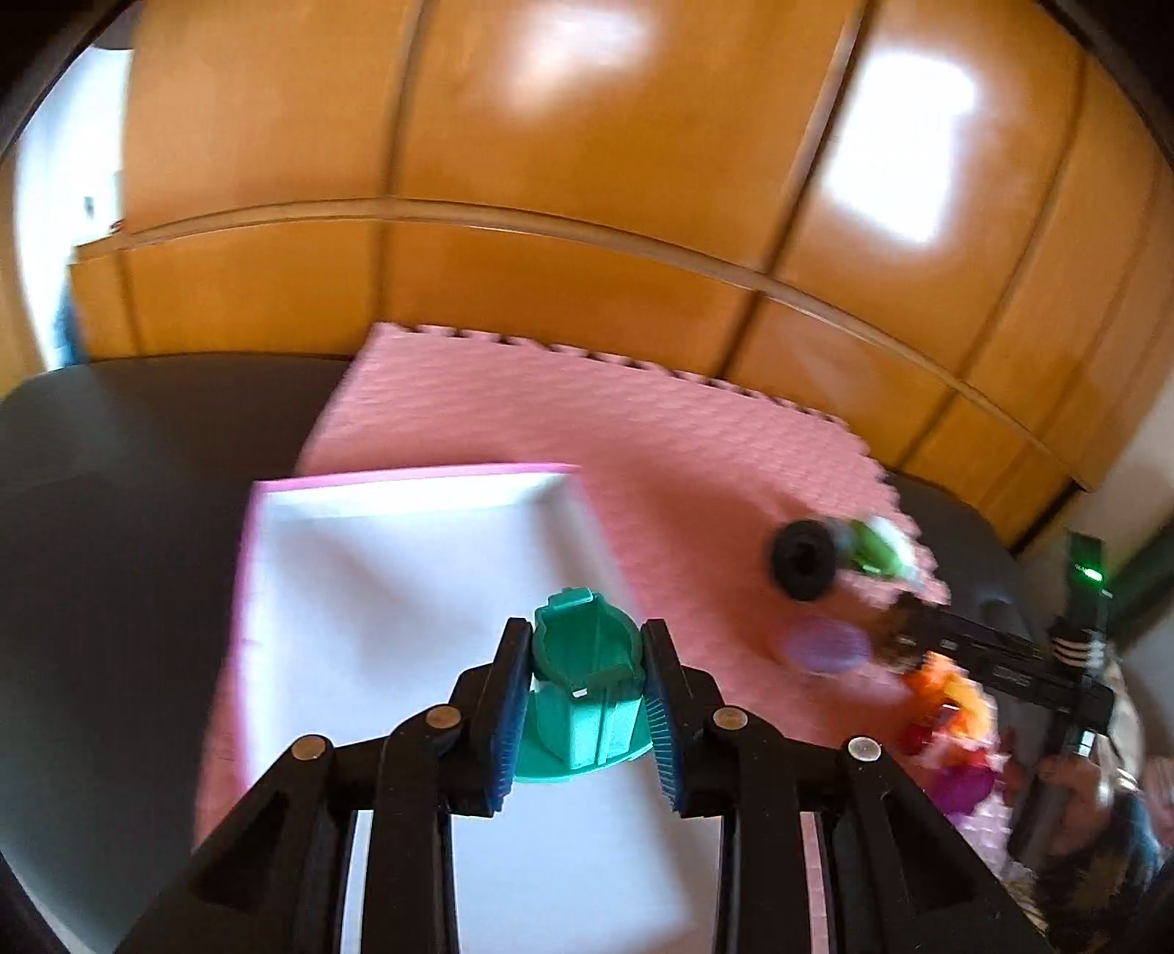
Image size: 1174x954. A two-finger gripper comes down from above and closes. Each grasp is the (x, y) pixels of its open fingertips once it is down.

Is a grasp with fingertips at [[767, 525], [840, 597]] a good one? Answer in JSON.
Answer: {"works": true}

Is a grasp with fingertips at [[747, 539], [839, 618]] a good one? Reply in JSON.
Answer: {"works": false, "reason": "misses"}

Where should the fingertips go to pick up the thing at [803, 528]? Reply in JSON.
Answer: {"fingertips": [[759, 525], [845, 598]]}

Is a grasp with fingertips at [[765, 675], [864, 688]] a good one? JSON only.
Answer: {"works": false, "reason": "slips"}

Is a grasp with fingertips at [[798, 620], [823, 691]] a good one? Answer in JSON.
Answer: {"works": true}

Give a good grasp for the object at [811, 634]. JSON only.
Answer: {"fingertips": [[807, 616], [825, 696]]}

